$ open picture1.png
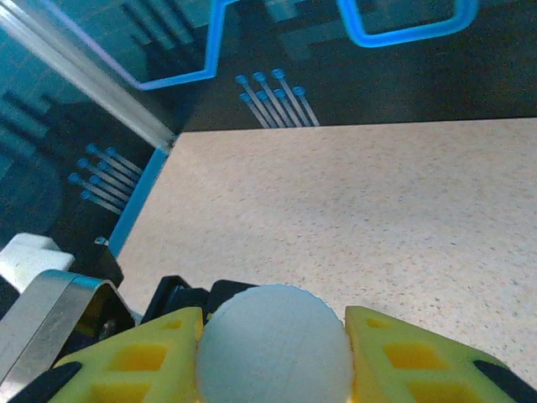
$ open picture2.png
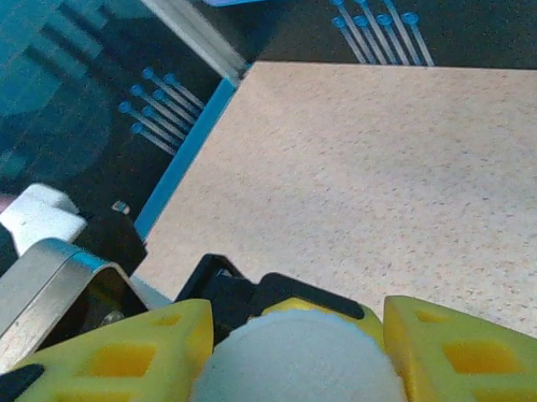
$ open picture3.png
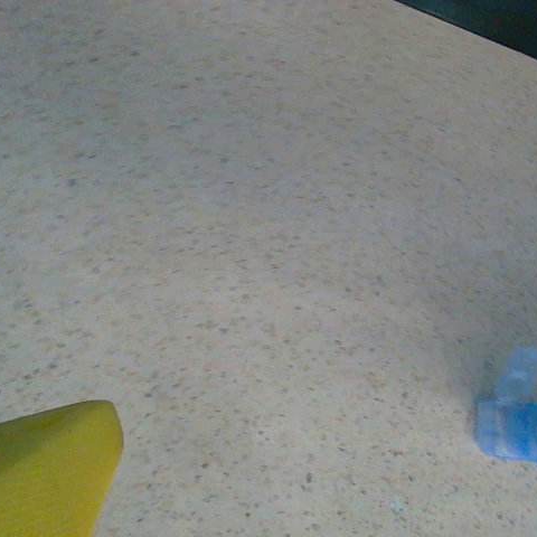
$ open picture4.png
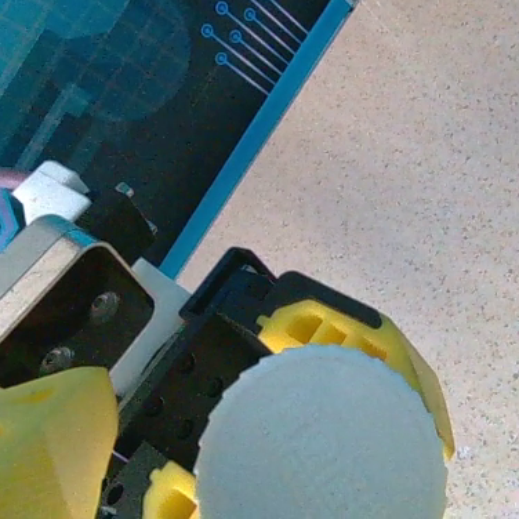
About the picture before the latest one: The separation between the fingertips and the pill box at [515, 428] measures 26 cm.
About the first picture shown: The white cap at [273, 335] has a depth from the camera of 8 cm.
